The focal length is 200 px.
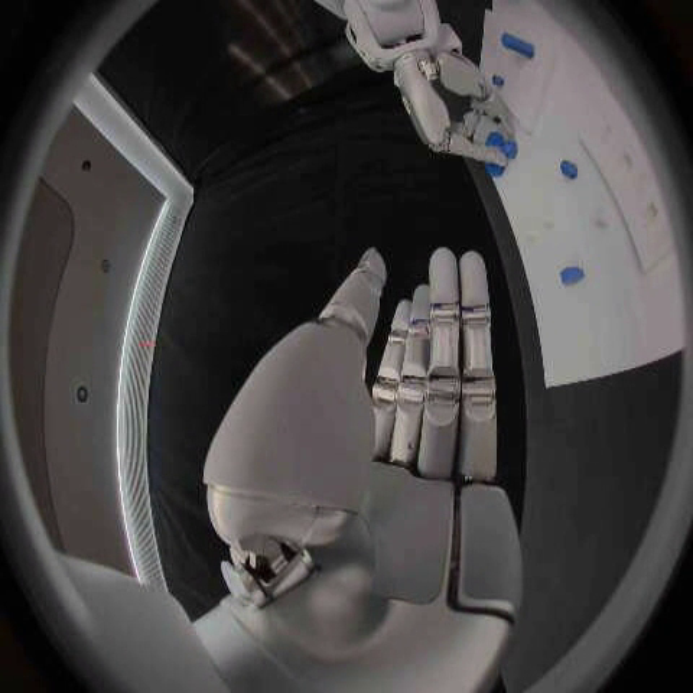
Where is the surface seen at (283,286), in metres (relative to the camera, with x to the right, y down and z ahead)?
(-0.287, -0.208, 0.796)

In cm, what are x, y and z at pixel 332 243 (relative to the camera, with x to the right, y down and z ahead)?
(-7.8, -35.1, 78.6)

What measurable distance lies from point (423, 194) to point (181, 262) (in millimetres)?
1515

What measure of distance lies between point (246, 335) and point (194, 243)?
2.725 feet

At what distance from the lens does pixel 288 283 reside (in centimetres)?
79.5

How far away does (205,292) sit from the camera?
0.893 metres

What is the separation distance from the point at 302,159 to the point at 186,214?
99.1cm

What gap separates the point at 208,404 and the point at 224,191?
1.176 metres

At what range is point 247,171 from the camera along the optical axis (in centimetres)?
106.3

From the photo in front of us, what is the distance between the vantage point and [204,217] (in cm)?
105.2

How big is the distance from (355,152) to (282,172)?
1.478 feet

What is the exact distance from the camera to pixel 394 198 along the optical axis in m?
0.773

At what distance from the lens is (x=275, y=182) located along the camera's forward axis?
0.966 metres

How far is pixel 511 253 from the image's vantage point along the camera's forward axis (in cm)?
23.8

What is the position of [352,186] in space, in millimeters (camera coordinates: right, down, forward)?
(8, -618, 832)

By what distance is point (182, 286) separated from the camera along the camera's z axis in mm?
946

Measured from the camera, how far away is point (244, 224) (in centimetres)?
93.9

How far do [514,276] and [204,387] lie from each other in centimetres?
113.7
